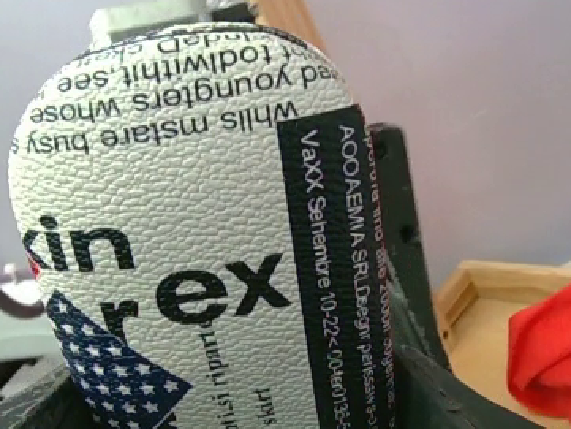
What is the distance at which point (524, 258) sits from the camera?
0.794m

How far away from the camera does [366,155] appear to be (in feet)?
0.323

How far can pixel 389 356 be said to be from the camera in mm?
113

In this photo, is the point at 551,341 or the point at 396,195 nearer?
the point at 396,195

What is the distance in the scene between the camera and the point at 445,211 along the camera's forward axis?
75.6cm

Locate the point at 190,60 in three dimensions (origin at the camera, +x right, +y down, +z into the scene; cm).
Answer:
(-1.4, -2.2, 9.1)

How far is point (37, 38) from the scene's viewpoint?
0.640m

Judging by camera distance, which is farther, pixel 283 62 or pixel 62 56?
pixel 62 56

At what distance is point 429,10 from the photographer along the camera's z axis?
0.666 meters

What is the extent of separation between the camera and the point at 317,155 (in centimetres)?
9.5

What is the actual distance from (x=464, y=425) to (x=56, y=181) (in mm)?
72

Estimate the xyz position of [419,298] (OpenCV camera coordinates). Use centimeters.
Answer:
(4.6, 2.9, 21.1)

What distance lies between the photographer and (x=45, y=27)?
63.7 centimetres

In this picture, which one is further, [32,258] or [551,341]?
[551,341]

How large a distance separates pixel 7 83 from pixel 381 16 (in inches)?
15.58

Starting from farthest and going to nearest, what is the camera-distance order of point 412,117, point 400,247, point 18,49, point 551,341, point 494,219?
point 494,219 > point 412,117 > point 18,49 > point 551,341 > point 400,247

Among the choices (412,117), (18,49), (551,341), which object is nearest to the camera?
(551,341)

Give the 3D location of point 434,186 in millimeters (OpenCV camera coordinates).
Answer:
(176, -32, 741)

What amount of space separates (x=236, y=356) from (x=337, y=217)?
2.9 centimetres

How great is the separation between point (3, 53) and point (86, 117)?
24.65 inches

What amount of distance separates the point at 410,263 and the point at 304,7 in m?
0.385

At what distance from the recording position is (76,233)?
95mm

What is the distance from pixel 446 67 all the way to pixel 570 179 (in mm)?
217
